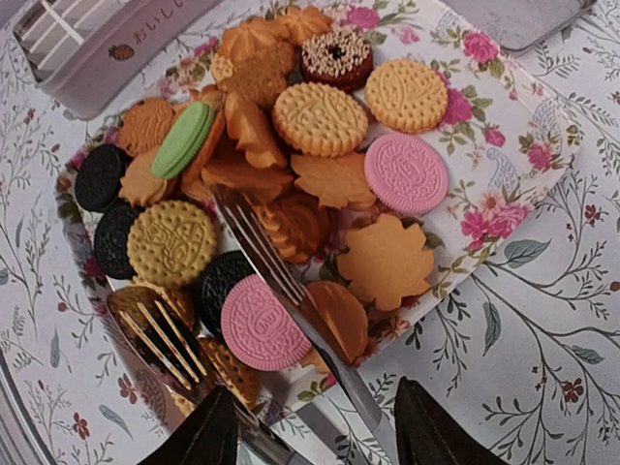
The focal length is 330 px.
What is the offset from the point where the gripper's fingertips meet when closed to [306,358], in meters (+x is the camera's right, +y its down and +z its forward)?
(-0.003, 0.008, 0.053)

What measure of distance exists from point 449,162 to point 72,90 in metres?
0.26

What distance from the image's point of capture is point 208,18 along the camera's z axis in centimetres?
21.9

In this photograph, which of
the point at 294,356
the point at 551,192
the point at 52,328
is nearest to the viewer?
the point at 294,356

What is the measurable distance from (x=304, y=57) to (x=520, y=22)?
17.5 centimetres

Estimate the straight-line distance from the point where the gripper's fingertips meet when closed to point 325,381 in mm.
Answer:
51

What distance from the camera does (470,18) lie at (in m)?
0.19

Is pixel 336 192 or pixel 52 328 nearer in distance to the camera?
pixel 336 192

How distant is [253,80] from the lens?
0.549 feet

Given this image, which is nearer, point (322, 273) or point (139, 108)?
point (322, 273)

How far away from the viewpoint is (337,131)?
15.2 cm

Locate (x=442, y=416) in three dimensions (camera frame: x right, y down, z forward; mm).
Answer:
(33, 46, 69)

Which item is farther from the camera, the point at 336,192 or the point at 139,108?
the point at 139,108

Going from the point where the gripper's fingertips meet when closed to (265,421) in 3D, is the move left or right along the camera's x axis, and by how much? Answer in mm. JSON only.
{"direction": "left", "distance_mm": 23}

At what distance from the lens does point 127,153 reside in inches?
7.37

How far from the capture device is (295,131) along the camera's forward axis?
0.486 ft

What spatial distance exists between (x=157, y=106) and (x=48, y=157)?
12.6cm

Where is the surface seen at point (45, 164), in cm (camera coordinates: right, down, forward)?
(-22.5, -5.6, 21.3)

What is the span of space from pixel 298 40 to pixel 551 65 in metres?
0.18

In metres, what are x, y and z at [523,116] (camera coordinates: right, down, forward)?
(0.131, -0.070, 0.167)

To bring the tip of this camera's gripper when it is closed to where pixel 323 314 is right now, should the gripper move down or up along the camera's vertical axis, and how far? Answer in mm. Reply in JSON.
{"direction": "up", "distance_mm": 19}

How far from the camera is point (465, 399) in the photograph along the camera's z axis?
0.14 meters

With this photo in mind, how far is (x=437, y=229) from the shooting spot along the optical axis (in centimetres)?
16.0

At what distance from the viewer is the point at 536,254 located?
0.15 meters

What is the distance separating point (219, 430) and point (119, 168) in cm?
16.7

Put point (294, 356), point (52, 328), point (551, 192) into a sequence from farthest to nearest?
1. point (52, 328)
2. point (551, 192)
3. point (294, 356)

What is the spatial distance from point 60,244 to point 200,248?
13.0 centimetres
